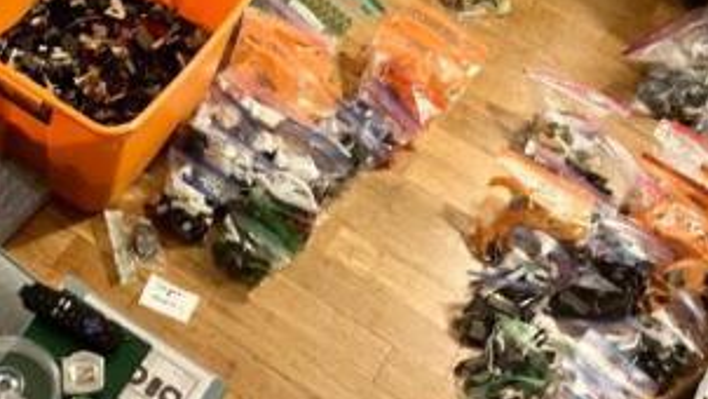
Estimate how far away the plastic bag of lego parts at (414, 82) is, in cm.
226.8
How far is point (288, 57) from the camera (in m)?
2.18
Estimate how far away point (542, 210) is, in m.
2.10
